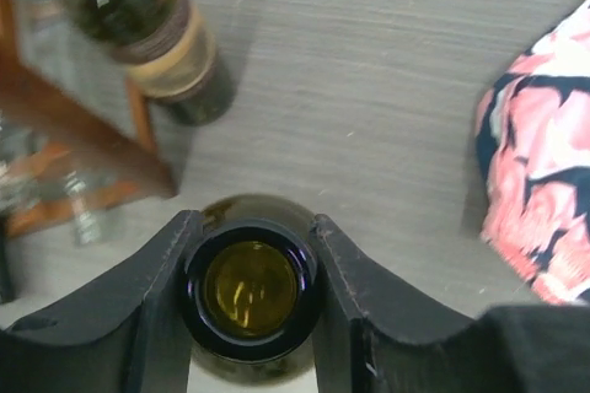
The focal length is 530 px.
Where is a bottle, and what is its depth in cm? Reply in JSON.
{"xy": [128, 4], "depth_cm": 30.7}
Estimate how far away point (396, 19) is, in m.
0.49
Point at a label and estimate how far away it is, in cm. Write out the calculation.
Position in the image: (169, 76)
Opposite edges: (144, 92), (209, 32)
Apparent span = √((209 − 144)² + (92 − 32)²) = 88 px
Actual span ≈ 6.5 cm
Depth = focal length × actual span / apparent span = 530 × 6.5 / 88 = 39.1 cm
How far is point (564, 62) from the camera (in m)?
0.43
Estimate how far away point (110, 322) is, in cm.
7.3
